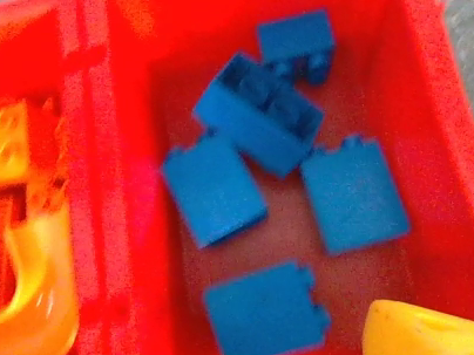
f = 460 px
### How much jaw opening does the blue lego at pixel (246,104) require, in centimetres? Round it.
5

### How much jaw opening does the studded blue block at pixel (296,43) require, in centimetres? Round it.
3

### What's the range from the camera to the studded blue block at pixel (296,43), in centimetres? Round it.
20

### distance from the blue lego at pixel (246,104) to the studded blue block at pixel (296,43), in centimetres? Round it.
4

